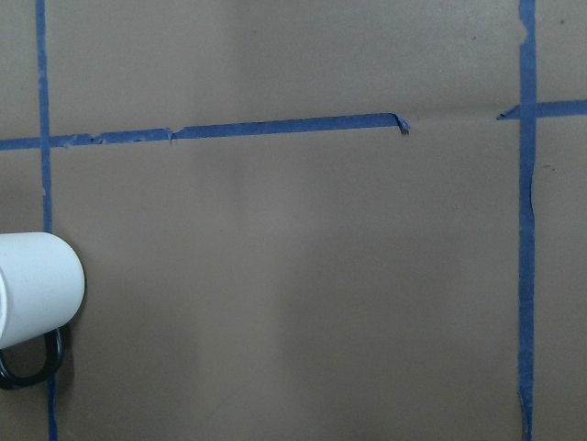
Q: Estimate how far point (211,347) lies from point (27,296) in the physical scene. Tell me briefly.
A: That's roughly 0.143 m.
Q: Estimate how far point (565,295) lies from point (368,407) in the physical scene. Tell me briefly.
A: That's roughly 0.160 m.
Q: Estimate how far point (354,142) lies from point (286,64) in the physical scene. Tell me briefly.
A: That's roughly 0.081 m.
Q: What's the distance from my viewpoint to point (360,31)? Tell me briefly.
A: Looks like 0.313 m.
Q: what is distance of point (565,295) to the camera
Tell me briefly.
A: It's about 0.286 m away.
Q: From the camera, how far is point (211,347)? Tell me briefly.
A: Its depth is about 0.349 m.
